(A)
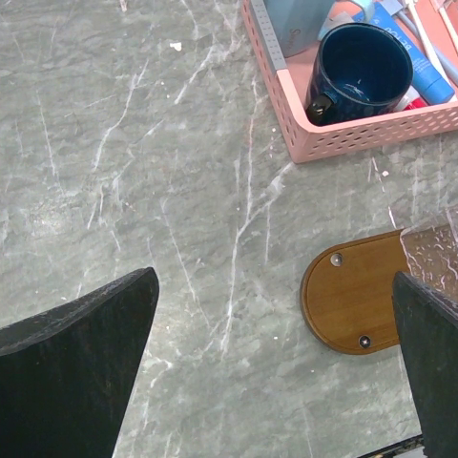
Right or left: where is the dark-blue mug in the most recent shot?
Right
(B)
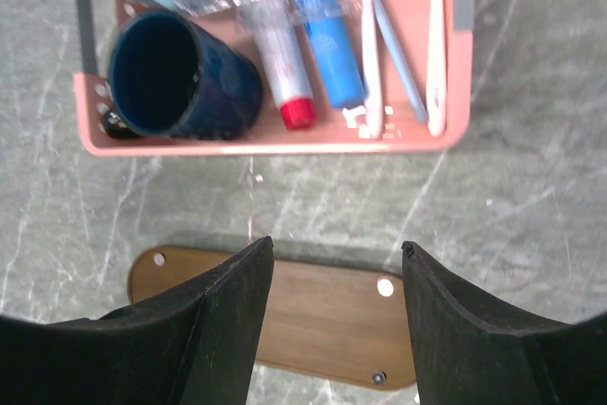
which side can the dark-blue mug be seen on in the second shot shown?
Left
